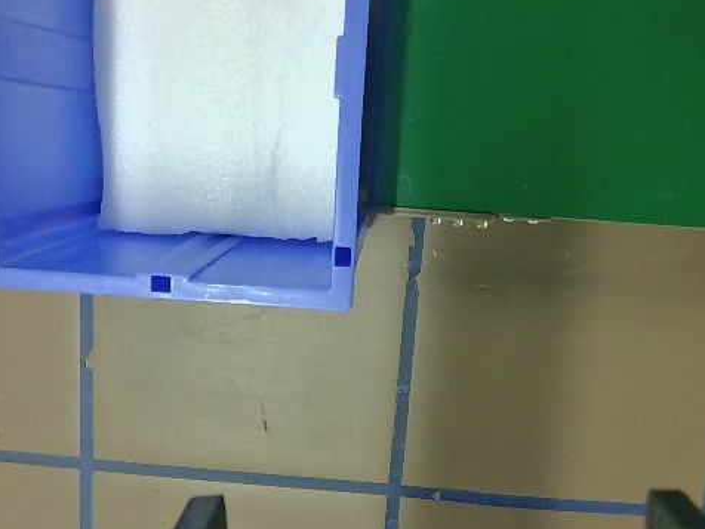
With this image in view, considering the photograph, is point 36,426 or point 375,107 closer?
point 375,107

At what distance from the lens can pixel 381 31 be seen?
39.6 cm

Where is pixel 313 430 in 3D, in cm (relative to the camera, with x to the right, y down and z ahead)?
(-3.0, 12.7, 52.6)

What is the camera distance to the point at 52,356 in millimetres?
529

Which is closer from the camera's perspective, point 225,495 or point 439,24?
point 439,24

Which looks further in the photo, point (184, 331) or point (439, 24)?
point (184, 331)

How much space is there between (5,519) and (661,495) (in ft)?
1.85

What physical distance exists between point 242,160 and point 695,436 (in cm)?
38.8

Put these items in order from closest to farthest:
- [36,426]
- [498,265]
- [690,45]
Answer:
[690,45] < [498,265] < [36,426]

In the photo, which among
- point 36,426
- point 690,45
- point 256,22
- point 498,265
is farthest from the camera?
point 36,426

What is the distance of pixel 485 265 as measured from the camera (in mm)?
493

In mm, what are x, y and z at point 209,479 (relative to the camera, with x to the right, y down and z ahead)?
(-111, 167, 540)

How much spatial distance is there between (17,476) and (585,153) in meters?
0.49

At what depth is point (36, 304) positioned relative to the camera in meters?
0.52

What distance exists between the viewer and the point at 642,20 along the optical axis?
0.39 meters

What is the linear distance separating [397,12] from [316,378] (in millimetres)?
267

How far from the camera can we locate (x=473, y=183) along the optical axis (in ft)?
1.34

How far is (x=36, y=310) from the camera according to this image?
1.717ft

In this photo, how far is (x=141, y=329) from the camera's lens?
1.707ft

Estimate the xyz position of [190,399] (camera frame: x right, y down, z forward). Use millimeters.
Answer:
(-123, 103, 528)

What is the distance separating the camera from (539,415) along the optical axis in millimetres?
512

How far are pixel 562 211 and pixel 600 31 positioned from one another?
0.343 feet

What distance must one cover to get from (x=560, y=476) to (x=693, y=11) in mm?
337
